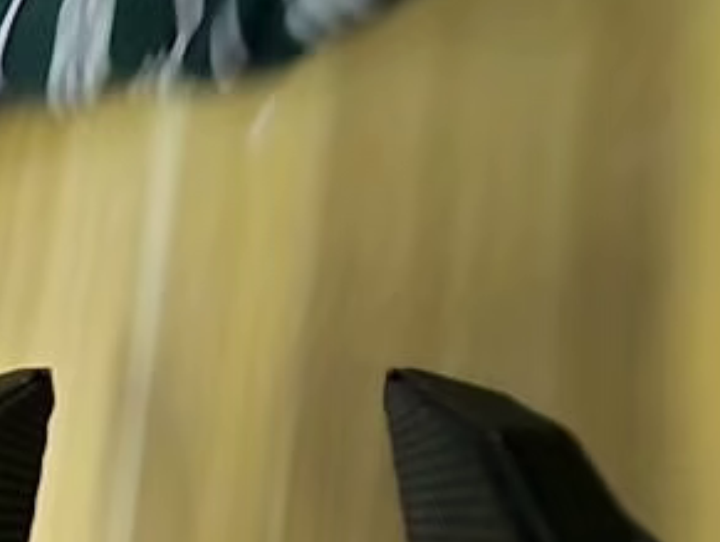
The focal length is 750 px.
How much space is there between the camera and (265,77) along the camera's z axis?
13.5 cm

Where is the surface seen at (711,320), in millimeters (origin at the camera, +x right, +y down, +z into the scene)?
(45, 7, 110)

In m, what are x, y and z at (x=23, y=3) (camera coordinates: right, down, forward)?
(-0.067, -0.054, 0.142)

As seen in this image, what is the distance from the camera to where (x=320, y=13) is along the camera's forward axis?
0.431ft

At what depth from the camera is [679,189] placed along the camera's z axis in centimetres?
11.3

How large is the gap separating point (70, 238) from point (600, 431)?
0.101 metres

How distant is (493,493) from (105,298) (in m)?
0.094

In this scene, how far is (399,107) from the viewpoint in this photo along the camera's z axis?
0.127 m

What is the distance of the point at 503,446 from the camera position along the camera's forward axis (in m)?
0.073

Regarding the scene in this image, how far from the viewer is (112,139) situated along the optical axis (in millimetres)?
144

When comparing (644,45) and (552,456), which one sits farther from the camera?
(644,45)

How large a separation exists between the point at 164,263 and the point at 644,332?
7.9 cm

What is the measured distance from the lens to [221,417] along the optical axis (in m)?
0.128

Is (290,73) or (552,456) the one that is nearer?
(552,456)

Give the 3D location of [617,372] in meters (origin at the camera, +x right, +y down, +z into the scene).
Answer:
(0.034, 0.014, 0.112)

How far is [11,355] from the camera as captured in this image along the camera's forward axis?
0.478 feet

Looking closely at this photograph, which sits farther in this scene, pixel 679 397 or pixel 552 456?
pixel 679 397

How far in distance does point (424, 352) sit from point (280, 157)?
42 millimetres

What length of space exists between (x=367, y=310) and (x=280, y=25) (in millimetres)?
52

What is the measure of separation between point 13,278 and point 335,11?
0.084 m

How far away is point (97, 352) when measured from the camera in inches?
5.45
